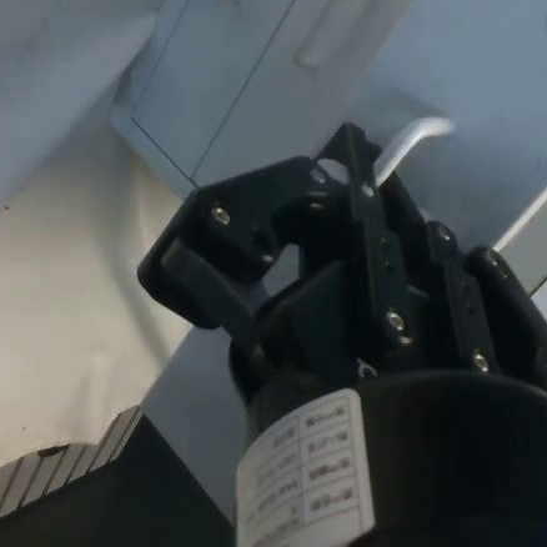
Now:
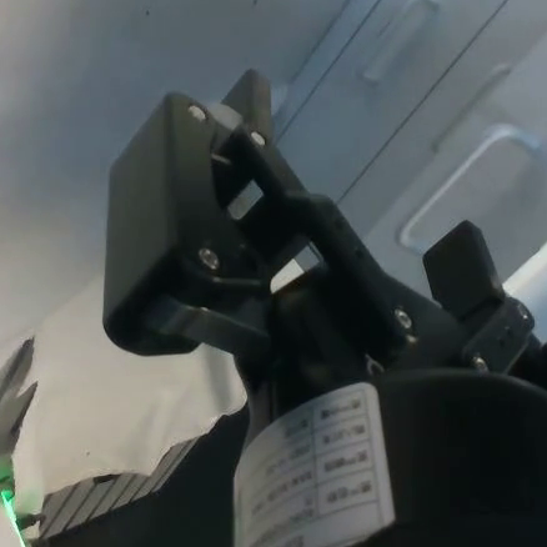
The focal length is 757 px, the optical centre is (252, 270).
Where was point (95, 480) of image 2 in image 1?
[40, 453]
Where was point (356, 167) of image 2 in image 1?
[230, 96]
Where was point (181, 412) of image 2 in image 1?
[120, 377]
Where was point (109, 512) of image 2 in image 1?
[66, 485]
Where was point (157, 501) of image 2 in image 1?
[116, 470]
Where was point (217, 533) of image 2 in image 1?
[179, 496]
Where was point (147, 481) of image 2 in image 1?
[102, 450]
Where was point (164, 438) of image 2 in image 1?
[106, 406]
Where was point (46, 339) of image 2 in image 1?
out of view
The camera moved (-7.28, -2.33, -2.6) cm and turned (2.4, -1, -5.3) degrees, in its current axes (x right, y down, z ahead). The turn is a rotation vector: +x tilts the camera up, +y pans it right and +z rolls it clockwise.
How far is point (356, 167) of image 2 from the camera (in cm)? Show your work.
Match in image 1: (230, 96)
Lens distortion: small
Corrected for the turn = (230, 96) rotated by (-2.4, 1, 5.3) degrees = (258, 128)
Disparity in x = 258 − 356 = -98 px
Pixels from centre = 258 − 252 = 6 px
Depth = (focal length × move right − pixels from centre × move ahead) ÷ disparity = (757 × (-7.28) − 6 × (-2.6)) ÷ (-98) = (-5510.96 − (-15.6)) ÷ (-98) = -5495.36 ÷ (-98) = 56.1 cm
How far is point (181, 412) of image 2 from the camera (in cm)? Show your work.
Match in image 1: (120, 377)
Lens distortion: small
Corrected for the turn = (120, 377) rotated by (-2.4, 1, 5.3) degrees = (122, 397)
Disparity in x = 122 − 181 = -59 px
Pixels from centre = 122 − 252 = -130 px
Depth = (focal length × move right − pixels from centre × move ahead) ÷ disparity = (757 × (-7.28) − (-130) × (-2.6)) ÷ (-59) = (-5510.96 − 338) ÷ (-59) = -5848.96 ÷ (-59) = 99.1 cm
